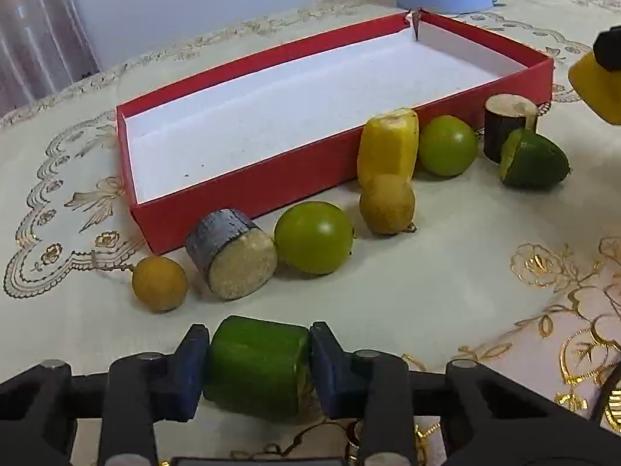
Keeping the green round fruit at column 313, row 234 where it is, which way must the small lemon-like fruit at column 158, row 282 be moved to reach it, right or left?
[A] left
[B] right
[B] right
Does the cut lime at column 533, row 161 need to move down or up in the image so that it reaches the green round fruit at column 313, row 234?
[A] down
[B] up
[A] down
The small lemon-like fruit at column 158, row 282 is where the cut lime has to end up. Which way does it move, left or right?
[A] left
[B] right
[A] left
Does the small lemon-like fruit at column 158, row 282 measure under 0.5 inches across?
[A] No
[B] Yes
[A] No
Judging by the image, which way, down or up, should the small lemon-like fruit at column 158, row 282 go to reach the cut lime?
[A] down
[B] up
[B] up
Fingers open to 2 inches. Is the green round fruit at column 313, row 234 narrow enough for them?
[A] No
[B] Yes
[B] Yes
